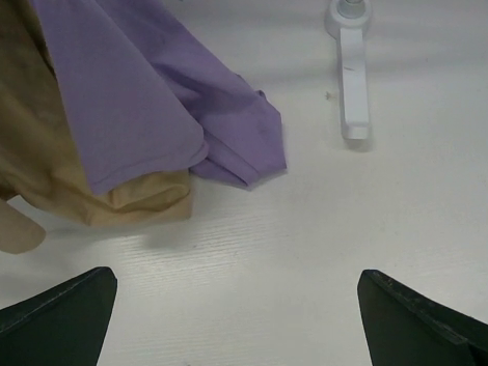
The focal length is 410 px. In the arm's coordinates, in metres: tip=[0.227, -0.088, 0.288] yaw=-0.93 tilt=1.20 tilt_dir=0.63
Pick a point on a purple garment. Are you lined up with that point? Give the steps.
Purple garment: pixel (153, 104)
Where the gripper would land if it went straight down: (238, 332)
Error right in the image ≈ -0.066 m
Error up in the image ≈ 0.156 m
Image right, in the arm's axes = (cos(yaw), sin(yaw)) = (cos(-0.93), sin(-0.93)) = (0.598, -0.802)
Image up, in the arm's axes = (-sin(yaw), cos(yaw)) = (0.802, 0.598)
Move = error right × image right + error up × image up = -0.066 × (0.598, -0.802) + 0.156 × (0.802, 0.598) = (0.086, 0.146) m
Goal = tip + move = (0.227, -0.088) + (0.086, 0.146) = (0.313, 0.058) m
Distance to move = √(0.086² + 0.146²) = 0.169 m
Lined up (within 0.02 m)? 0.169 ≥ 0.02, so no
